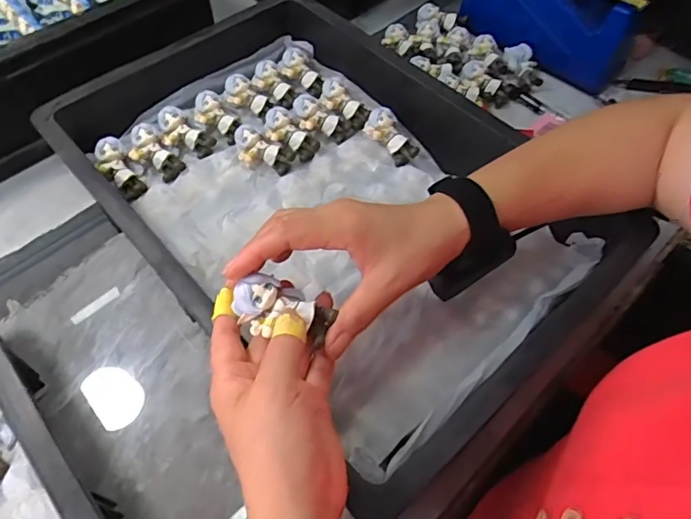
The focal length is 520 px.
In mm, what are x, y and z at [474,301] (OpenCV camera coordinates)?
(107, 35, 432)

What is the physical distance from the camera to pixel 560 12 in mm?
533

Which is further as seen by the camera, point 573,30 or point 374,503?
point 573,30

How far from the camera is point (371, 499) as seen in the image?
0.299 m

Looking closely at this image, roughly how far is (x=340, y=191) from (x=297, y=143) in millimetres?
70

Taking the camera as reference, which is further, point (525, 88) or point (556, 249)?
point (525, 88)

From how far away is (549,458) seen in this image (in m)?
0.329

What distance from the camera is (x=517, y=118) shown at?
1.884 ft

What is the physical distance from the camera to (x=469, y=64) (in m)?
0.583

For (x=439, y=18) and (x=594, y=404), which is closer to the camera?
(x=594, y=404)

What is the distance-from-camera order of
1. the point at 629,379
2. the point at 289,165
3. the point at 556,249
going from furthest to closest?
the point at 289,165 > the point at 556,249 > the point at 629,379

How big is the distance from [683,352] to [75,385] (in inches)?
16.85

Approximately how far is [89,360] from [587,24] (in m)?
0.570

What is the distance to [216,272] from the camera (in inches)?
17.46

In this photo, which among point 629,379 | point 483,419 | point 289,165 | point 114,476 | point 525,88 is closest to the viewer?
point 629,379

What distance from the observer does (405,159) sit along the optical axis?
0.509 metres

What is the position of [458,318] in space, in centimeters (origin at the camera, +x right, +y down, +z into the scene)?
(9.1, 4.8, 42.4)

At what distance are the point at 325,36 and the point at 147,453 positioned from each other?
0.439m

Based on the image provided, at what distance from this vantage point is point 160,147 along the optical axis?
0.504m

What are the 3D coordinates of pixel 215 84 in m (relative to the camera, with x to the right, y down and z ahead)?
(-0.142, -0.192, 0.563)

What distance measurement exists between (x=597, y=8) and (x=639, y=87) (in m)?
0.110

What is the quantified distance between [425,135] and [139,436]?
1.229 ft

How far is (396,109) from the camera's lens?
0.525 metres
